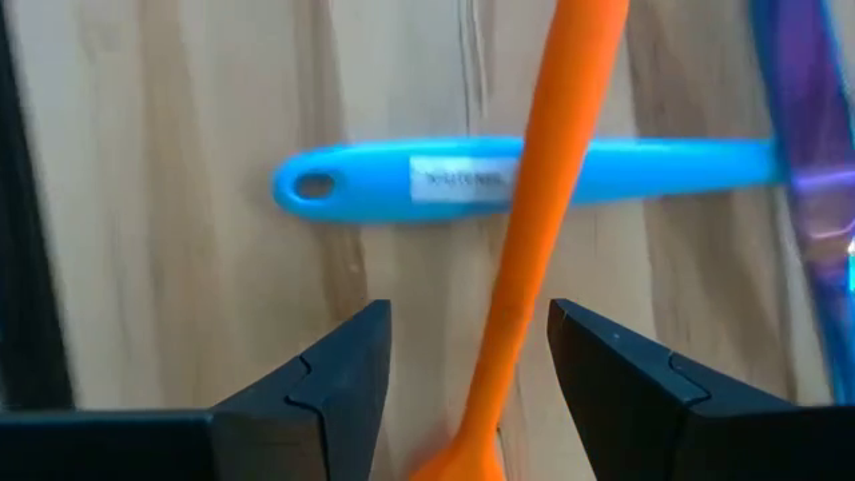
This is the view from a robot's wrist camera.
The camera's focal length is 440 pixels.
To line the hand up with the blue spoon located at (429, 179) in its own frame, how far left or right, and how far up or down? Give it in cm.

Left 1.2 cm, then up 3.0 cm.

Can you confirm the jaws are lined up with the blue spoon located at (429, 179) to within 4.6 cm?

Yep.

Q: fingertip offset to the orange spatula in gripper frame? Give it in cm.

Right 2.4 cm, then up 6.4 cm, then forward 1.6 cm.

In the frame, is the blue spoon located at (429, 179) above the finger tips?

Yep.

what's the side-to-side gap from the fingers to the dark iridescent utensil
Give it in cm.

Right 8.1 cm.

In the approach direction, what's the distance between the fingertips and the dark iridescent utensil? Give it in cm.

Approximately 2.7 cm.

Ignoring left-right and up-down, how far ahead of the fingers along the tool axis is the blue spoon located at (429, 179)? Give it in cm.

Approximately 2.1 cm.

